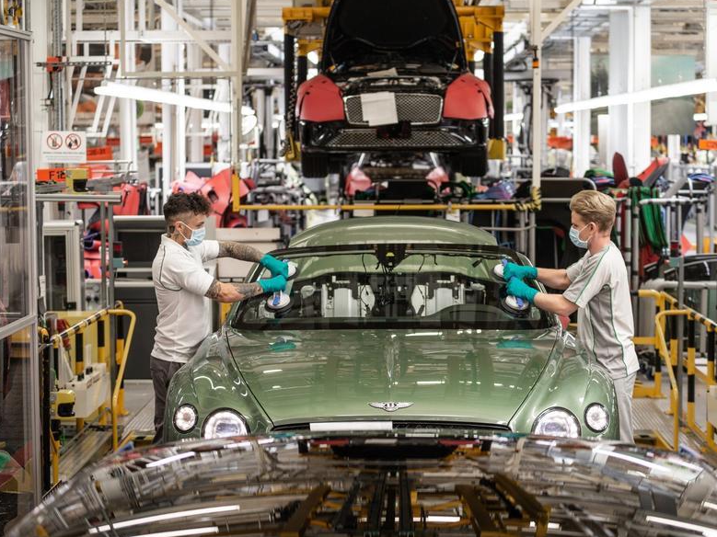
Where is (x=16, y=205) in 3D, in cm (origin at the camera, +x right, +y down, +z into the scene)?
(-157, -29, 498)

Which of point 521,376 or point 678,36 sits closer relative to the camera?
point 521,376

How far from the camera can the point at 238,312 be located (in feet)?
18.1

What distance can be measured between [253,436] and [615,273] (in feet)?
10.1

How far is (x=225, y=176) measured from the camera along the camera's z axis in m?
13.8

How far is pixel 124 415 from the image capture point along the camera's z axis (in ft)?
26.4

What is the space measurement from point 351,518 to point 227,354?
2.86m

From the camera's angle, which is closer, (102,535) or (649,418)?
(102,535)

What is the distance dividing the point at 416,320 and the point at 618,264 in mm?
1012

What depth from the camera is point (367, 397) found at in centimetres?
425

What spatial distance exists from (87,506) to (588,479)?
3.33 ft

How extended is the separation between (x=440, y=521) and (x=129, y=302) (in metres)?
7.37

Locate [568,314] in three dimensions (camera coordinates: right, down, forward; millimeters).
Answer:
(1020, 221, 5238)

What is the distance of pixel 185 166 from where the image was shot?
766 inches

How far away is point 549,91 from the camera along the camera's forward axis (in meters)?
26.1

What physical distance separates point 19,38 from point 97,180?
268 cm

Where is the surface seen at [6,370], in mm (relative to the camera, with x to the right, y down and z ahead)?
(-1566, 453, 4852)

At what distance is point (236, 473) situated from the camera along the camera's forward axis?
225cm

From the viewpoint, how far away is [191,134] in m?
21.4

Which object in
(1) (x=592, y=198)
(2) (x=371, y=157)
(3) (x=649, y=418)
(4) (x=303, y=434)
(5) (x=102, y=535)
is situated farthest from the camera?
(2) (x=371, y=157)

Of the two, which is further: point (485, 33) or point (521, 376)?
point (485, 33)

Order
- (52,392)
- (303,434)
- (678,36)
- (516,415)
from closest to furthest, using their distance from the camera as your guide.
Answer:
(303,434) → (516,415) → (52,392) → (678,36)

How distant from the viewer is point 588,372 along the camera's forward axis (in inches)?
180
